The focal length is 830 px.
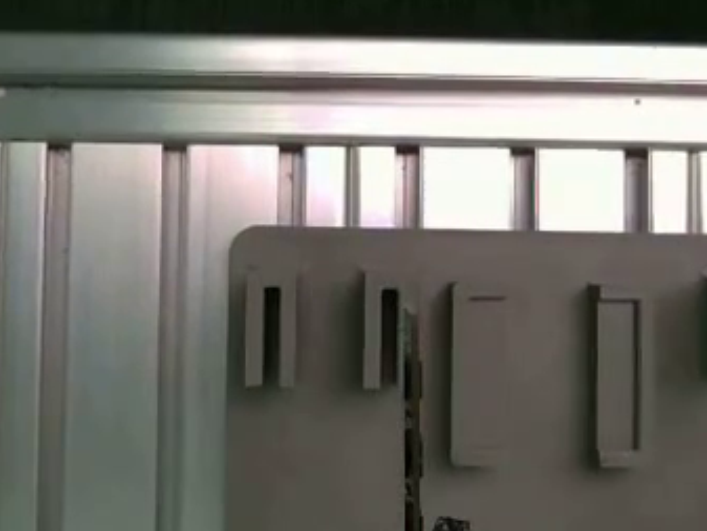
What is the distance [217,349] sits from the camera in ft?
0.920

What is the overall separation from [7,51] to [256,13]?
826mm

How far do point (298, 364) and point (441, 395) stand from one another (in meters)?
0.048

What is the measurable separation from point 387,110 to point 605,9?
2.921ft

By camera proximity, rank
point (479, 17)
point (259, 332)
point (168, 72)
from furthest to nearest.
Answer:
point (479, 17)
point (168, 72)
point (259, 332)

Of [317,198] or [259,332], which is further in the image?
[317,198]

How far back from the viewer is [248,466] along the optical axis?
276 millimetres

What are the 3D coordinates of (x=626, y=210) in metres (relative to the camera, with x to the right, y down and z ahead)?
(0.093, -0.019, 0.283)

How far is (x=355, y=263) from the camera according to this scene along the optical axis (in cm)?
27.4

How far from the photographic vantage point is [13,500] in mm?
281

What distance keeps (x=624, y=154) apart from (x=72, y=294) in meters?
0.194

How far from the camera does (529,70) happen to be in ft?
0.921

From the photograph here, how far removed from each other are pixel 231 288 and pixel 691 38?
977 mm

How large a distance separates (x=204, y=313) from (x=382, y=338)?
0.062 metres

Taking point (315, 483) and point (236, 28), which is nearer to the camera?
point (315, 483)

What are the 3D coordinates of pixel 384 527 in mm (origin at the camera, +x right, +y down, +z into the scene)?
(10, 86, 276)

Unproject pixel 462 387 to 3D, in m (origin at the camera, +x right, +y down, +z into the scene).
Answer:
(0.035, 0.038, 0.266)

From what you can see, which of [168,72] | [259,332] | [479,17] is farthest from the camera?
[479,17]

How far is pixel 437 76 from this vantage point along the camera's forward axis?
0.919 feet

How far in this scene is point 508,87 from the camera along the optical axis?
282mm

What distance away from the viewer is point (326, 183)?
28.1cm

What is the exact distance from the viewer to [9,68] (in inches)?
10.91
